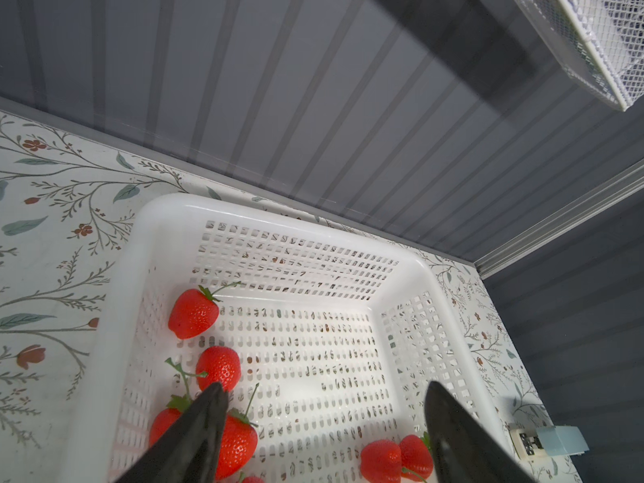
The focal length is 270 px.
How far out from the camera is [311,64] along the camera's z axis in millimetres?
332

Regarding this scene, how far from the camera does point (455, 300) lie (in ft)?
1.870

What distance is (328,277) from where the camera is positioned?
0.342 meters

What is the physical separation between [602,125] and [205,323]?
669 mm

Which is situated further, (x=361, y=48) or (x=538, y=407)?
(x=538, y=407)

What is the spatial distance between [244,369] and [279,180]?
0.289m

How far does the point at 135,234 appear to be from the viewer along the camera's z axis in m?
0.191

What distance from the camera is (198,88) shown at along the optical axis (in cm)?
33.8

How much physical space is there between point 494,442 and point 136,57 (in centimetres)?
42.3

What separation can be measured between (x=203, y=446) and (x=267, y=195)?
39.2 cm

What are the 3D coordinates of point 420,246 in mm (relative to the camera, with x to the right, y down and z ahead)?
(241, 11, 661)

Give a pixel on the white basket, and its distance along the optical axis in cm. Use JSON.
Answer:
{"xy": [171, 209], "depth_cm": 21.7}

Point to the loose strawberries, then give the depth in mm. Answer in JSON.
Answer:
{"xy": [219, 368], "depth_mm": 233}

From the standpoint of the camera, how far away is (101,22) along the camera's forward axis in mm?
279

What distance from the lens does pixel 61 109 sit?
13.23 inches

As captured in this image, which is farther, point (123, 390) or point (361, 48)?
point (361, 48)

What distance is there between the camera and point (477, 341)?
1.746 ft

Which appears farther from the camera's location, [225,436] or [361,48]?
[361,48]

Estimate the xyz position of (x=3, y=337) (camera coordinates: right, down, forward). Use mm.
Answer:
(-236, 67, 202)
